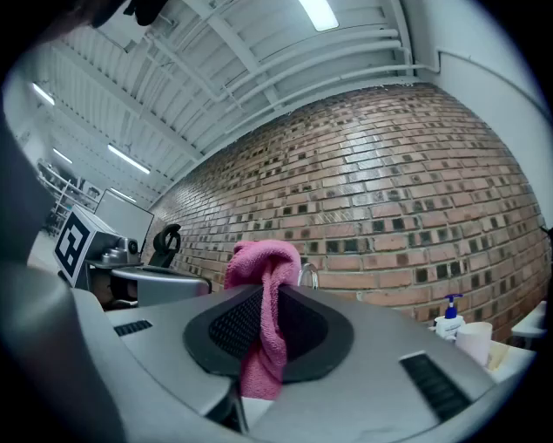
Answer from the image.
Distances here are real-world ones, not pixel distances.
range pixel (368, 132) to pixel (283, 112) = 98.4cm
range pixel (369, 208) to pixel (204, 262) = 96.7cm
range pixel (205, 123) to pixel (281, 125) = 135.4cm
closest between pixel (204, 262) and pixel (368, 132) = pixel (368, 132)
